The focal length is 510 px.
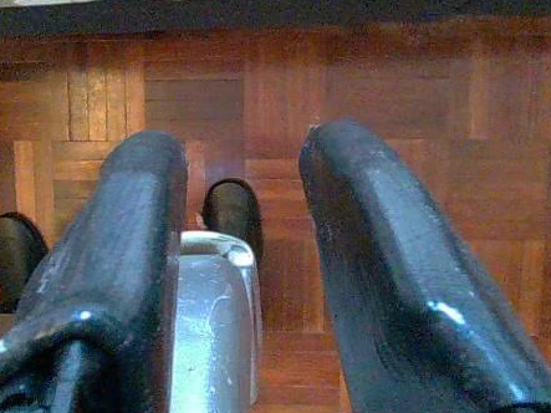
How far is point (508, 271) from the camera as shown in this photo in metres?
0.71

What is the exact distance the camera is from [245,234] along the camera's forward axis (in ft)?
2.15

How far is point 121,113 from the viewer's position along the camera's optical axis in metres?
0.67

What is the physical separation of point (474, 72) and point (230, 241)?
0.51m

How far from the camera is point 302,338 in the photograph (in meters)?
0.71

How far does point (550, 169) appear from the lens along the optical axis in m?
0.69

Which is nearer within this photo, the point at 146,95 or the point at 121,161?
the point at 121,161

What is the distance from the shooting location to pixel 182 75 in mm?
665

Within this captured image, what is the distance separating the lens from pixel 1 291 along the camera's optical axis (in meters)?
0.68

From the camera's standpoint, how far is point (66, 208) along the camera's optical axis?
0.69 m

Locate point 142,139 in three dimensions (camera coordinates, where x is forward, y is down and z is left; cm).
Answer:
(8.0, -1.1, 2.2)

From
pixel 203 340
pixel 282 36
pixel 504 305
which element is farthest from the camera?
pixel 282 36

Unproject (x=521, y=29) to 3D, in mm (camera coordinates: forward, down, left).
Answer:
(661, -233, -322)

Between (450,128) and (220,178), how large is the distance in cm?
32.0

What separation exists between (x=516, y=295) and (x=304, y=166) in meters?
0.72

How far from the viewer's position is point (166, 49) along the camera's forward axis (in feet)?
2.17

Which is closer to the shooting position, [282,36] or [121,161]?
[121,161]

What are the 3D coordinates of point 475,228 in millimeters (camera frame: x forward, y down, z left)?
(705, 29, -275)

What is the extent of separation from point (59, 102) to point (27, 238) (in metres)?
0.20

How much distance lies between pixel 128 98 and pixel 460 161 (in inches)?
18.29

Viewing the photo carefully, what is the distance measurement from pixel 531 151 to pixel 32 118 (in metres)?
0.69

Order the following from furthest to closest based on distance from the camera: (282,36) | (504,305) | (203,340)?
(282,36)
(203,340)
(504,305)

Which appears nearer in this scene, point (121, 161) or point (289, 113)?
point (121, 161)
